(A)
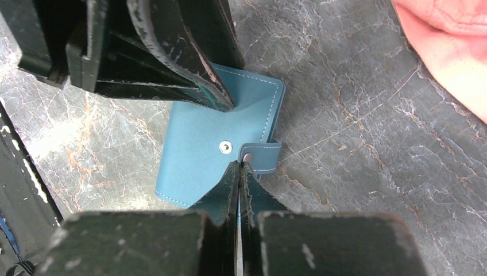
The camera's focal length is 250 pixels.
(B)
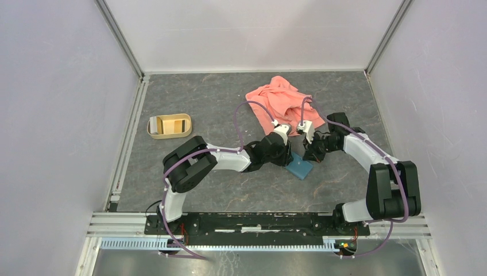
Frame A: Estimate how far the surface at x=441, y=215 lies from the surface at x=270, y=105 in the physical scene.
0.144 metres
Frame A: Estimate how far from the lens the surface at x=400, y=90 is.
0.166 metres
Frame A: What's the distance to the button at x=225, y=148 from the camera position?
0.169 metres
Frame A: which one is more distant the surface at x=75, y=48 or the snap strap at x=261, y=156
the snap strap at x=261, y=156
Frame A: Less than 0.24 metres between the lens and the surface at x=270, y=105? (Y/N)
Y
